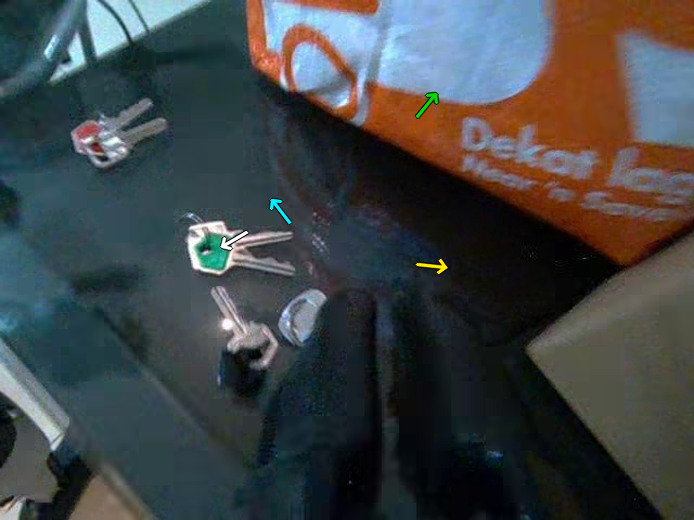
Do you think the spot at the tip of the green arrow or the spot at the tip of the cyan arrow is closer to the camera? spot at the tip of the green arrow
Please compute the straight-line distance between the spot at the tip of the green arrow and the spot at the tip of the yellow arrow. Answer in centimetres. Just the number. 8.5
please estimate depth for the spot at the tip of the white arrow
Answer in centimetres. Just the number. 22.2
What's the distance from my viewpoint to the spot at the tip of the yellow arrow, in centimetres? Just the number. 22.9
